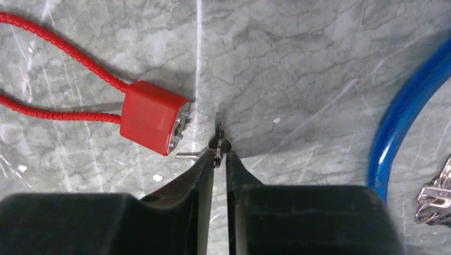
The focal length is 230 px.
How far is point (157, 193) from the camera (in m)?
0.081
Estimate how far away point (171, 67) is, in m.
0.129
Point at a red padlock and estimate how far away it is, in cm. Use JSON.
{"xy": [155, 112], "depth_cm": 12.0}
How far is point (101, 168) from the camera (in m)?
0.174
